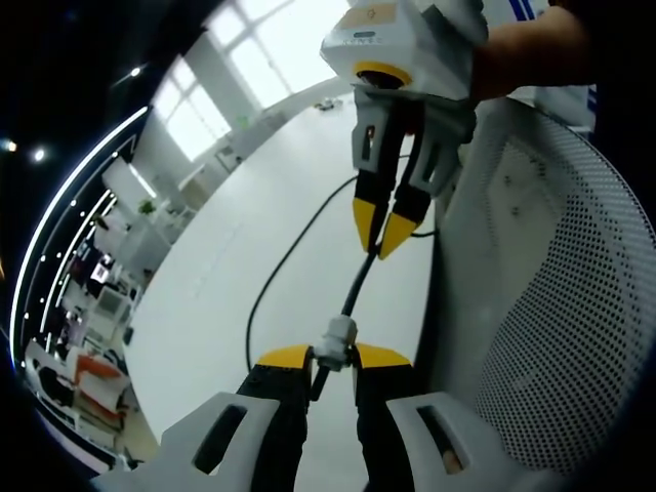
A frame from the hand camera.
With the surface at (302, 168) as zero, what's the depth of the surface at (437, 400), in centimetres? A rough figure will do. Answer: -68 cm
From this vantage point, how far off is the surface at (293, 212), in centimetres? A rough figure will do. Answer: 56 cm
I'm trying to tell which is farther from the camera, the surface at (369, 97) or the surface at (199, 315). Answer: the surface at (199, 315)
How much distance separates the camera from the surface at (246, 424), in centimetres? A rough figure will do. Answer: 4 cm
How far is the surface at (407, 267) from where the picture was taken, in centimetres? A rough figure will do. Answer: 31 cm
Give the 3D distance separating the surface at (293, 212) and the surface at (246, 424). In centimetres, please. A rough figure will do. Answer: 54 cm
